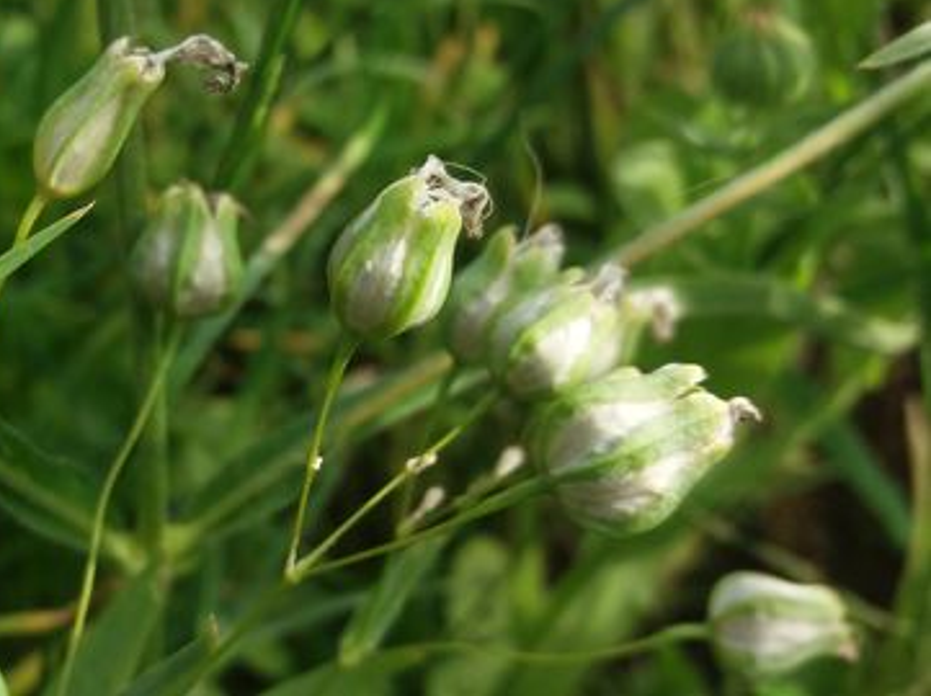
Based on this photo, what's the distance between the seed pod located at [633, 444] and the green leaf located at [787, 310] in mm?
53 mm.
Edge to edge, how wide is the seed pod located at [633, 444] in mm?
9 mm.
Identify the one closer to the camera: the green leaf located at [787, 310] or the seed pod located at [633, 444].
The seed pod.
